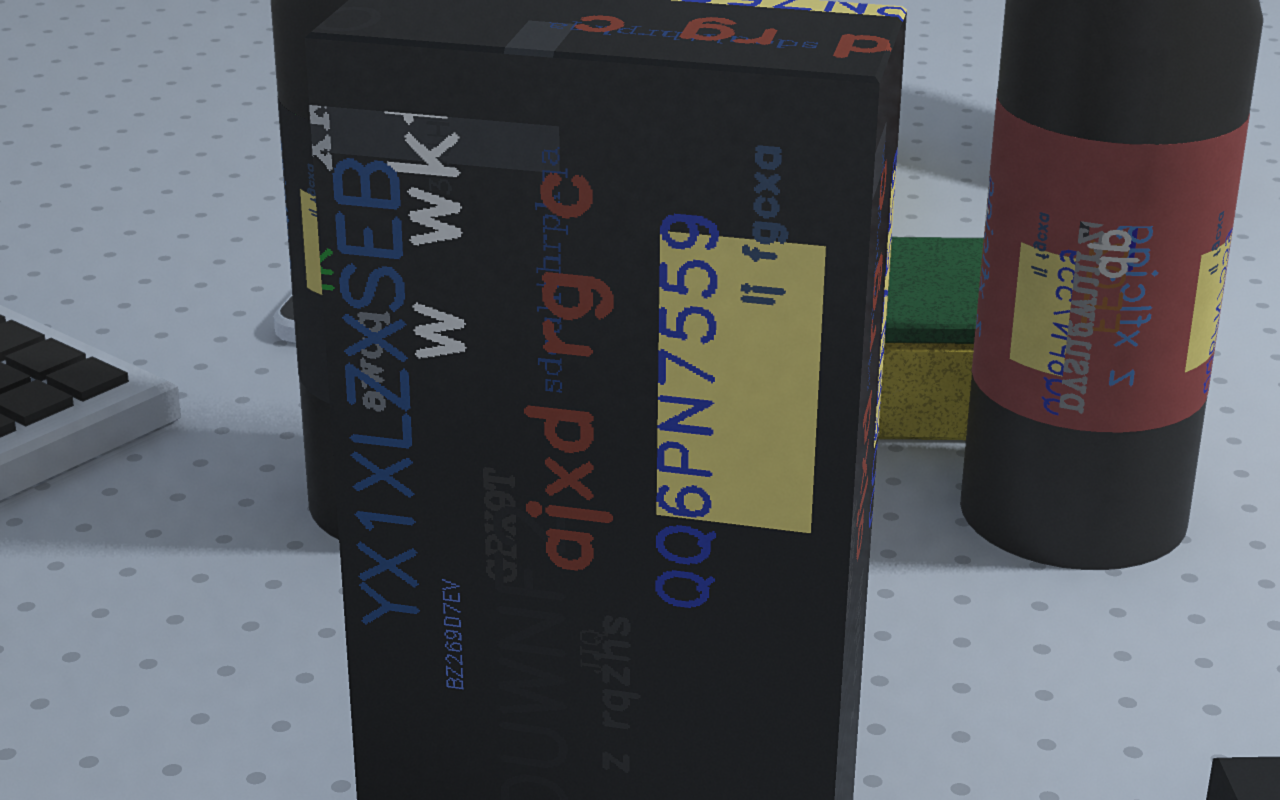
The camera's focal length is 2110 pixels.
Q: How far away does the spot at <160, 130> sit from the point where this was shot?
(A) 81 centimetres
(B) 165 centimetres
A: (A) 81 centimetres
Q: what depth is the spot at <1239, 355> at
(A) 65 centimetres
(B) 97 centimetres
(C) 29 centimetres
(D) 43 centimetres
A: (A) 65 centimetres
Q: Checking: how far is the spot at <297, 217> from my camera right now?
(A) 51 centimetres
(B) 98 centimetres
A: (A) 51 centimetres
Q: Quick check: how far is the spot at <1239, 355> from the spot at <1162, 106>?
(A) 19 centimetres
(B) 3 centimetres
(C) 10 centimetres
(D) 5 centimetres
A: (A) 19 centimetres
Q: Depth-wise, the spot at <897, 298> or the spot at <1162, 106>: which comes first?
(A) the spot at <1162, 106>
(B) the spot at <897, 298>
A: (A) the spot at <1162, 106>
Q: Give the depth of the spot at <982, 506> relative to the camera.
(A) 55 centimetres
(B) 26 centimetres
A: (A) 55 centimetres
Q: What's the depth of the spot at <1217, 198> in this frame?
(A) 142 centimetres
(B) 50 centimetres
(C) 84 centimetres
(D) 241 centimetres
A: (B) 50 centimetres
